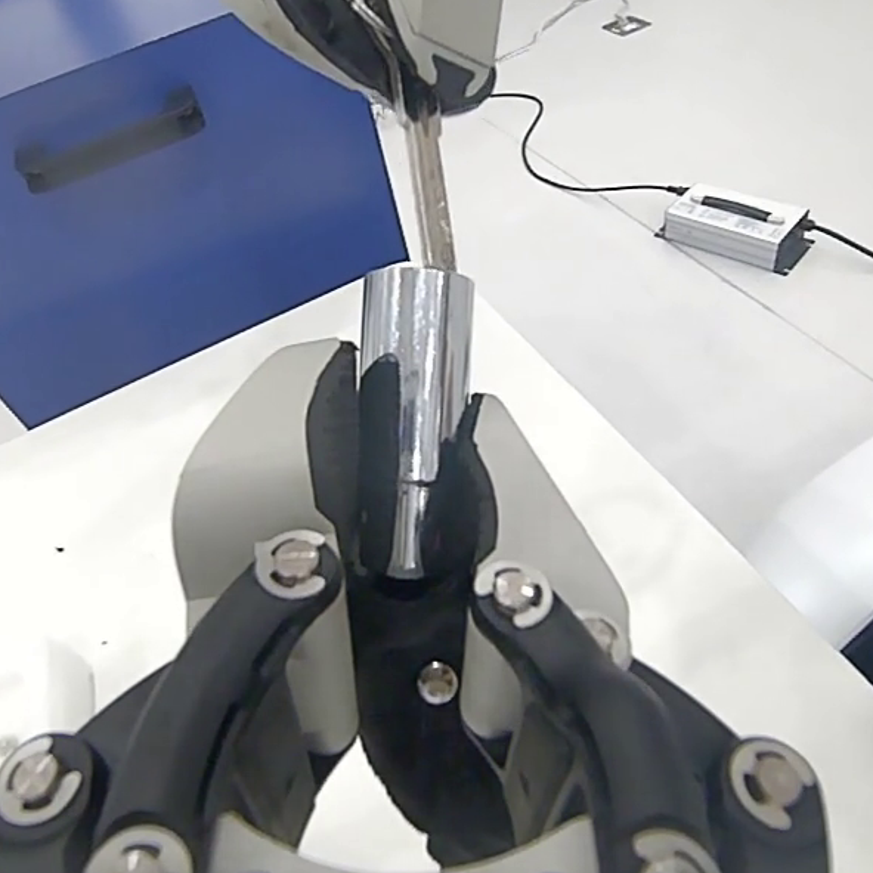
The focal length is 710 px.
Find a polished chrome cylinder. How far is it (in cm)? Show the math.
Position in the image: (418, 312)
Edges: (404, 578), (420, 267)
Size in pixels = √((420 - 404)² + (578 - 267)²) = 311 px
True size ≈ 5.0 cm
Depth = focal length × true size / size in pixels = 710 × 5.0 / 311 = 11.4 cm
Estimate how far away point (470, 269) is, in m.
1.612
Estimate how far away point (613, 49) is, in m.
2.220
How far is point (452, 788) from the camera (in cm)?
10.7
